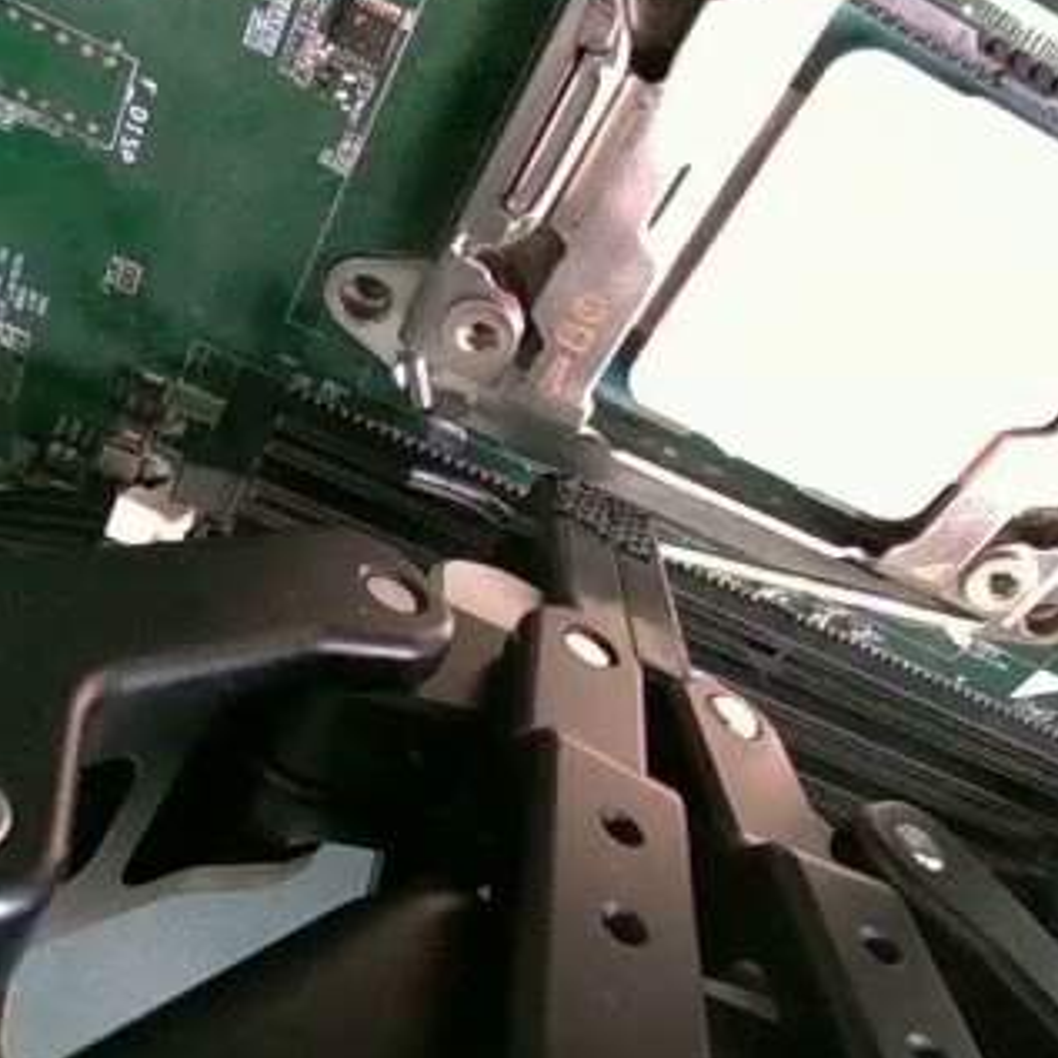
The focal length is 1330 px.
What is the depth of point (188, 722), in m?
0.10
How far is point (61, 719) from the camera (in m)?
0.08
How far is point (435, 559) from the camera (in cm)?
16.5
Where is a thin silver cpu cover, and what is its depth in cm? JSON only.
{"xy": [896, 302], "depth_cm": 13.2}
